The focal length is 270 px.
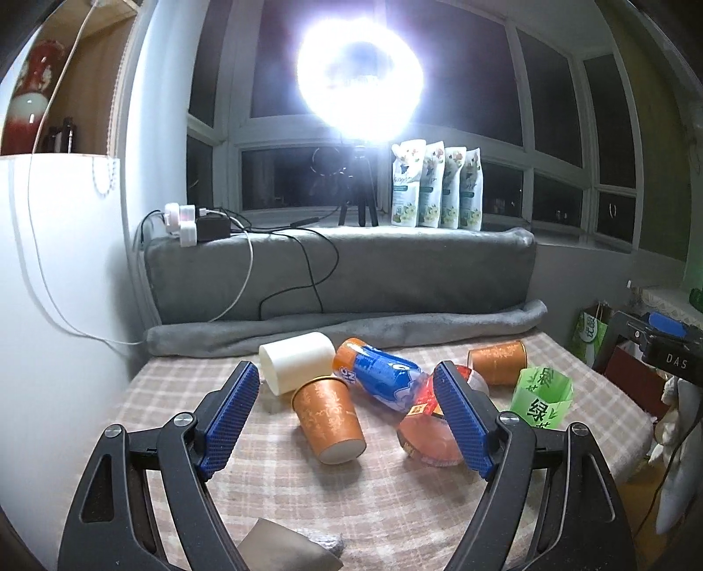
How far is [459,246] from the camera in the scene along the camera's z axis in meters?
0.499

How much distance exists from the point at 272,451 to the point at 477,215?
70.9cm

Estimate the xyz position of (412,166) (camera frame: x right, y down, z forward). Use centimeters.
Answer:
(16.5, -31.6, 61.2)

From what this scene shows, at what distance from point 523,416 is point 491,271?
402 millimetres

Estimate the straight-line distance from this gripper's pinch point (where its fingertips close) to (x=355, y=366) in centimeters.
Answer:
23.9

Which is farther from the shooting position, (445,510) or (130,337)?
(130,337)

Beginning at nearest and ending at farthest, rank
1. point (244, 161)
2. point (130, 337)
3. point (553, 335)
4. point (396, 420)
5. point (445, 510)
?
point (445, 510)
point (396, 420)
point (130, 337)
point (553, 335)
point (244, 161)

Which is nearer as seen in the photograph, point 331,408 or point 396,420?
point 331,408

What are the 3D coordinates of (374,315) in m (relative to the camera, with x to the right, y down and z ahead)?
(0.051, 0.044, 0.510)

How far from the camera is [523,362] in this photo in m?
0.326

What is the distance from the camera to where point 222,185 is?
41.59 inches

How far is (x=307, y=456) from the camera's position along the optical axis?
266 mm

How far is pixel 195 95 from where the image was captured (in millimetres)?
718

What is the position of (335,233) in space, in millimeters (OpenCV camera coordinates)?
(-20, -104, 475)

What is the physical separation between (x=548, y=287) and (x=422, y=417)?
0.583 metres

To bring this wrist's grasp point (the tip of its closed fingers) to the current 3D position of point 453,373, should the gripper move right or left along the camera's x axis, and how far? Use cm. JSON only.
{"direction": "right", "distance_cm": 4.4}

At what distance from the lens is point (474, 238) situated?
0.502 m

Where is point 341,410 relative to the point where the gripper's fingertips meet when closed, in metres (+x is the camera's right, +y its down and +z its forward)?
(-0.006, 0.090, 0.138)

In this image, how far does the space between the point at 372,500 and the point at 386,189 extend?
123.5 centimetres

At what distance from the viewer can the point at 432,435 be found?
231 mm

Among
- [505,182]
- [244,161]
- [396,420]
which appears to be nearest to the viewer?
[396,420]

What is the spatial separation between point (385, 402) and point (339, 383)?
72mm

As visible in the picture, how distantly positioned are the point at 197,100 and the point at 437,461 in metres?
1.282

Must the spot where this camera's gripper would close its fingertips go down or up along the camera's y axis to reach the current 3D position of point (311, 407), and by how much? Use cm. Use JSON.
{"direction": "down", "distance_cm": 9.0}

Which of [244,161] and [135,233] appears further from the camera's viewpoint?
[244,161]

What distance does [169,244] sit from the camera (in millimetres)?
430

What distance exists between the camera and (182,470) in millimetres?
52
